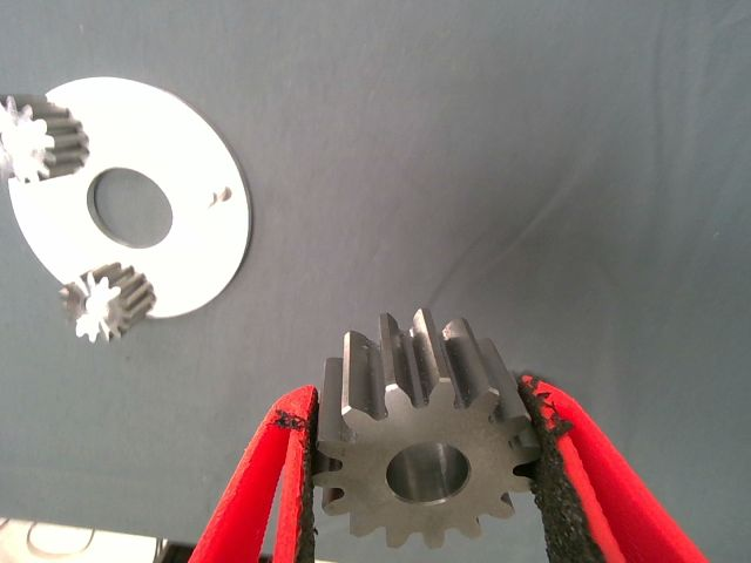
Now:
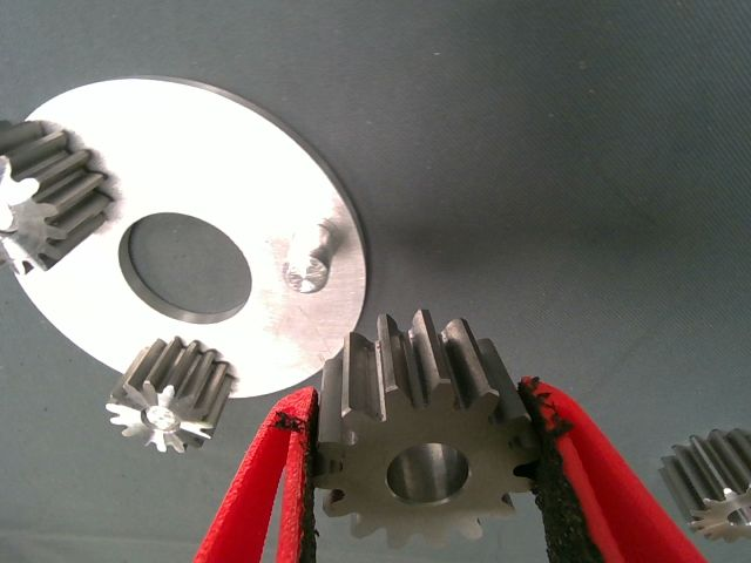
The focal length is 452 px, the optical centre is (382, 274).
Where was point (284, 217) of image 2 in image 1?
[197, 172]
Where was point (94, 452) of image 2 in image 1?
[37, 371]
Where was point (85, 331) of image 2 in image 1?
[52, 252]
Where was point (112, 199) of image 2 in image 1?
[87, 152]
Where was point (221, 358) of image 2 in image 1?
[145, 279]
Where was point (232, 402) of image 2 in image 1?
[151, 320]
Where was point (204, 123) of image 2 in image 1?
[152, 108]
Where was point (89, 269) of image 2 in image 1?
[64, 202]
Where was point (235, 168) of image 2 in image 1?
[168, 138]
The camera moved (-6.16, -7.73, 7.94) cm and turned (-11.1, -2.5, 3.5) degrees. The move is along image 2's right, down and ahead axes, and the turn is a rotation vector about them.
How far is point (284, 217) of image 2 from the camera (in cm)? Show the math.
Same point in image 1: (197, 172)
Lens distortion: small
Without the rotation = (197, 172) rotated by (11.1, 2.5, -3.5) degrees = (200, 89)
Parallax in y = 89 − 217 = -128 px
Pixels from centre = 89 − 274 = -185 px
Depth = (focal length × move down − pixels from centre × move ahead) ÷ parallax = (452 × (-7.73) − (-185) × 7.94) ÷ (-128) = (-3493.96 − (-1468.9)) ÷ (-128) = -2025.06 ÷ (-128) = 15.8 cm
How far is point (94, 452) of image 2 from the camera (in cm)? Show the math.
Same point in image 1: (37, 371)
Lens distortion: small
Without the rotation = (37, 371) rotated by (11.1, 2.5, -3.5) degrees = (79, 299)
Parallax in y = 299 − 452 = -153 px
Pixels from centre = 299 − 274 = 25 px
Depth = (focal length × move down − pixels from centre × move ahead) ÷ parallax = (452 × (-7.73) − 25 × 7.94) ÷ (-153) = (-3493.96 − 198.5) ÷ (-153) = -3692.46 ÷ (-153) = 24.1 cm
